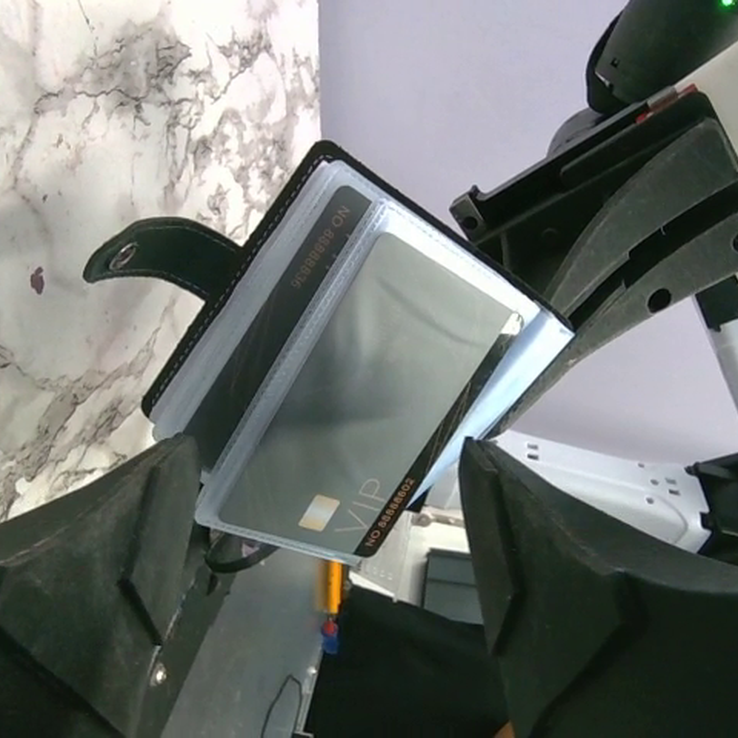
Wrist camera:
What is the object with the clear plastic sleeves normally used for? Storing and carrying cards
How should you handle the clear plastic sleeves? Gently, without bending or tearing them
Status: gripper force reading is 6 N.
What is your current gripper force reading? 6 N
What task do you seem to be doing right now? I seem to be handling an open card holder with cards in its sleeves.
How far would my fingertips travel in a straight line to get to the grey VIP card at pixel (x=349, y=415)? 1.4 cm.
